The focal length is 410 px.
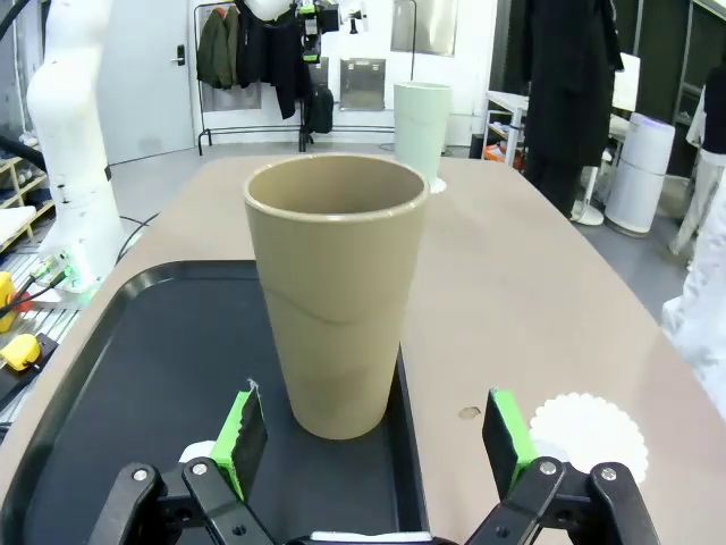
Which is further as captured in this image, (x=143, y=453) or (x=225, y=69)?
(x=225, y=69)

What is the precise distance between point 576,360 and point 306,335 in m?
0.243

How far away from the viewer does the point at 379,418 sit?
0.258 meters

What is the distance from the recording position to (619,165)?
8.107ft

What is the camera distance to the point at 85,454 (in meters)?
0.217

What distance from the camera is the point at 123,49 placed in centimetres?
290.6

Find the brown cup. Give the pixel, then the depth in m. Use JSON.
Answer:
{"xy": [337, 290], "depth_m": 0.172}

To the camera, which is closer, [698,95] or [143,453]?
[143,453]

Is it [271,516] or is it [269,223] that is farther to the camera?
[271,516]

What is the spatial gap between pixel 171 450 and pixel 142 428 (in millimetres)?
31

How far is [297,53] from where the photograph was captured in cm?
305.8

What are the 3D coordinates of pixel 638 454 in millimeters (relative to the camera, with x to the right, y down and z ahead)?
(192, 122, 232)

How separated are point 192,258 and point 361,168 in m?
0.288

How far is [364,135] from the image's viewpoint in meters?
3.774

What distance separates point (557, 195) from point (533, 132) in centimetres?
35.8

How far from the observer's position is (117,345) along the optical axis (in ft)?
1.009

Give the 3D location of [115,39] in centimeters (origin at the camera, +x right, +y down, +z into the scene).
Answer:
(-234.9, -225.6, 282.4)

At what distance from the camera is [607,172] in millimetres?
2838
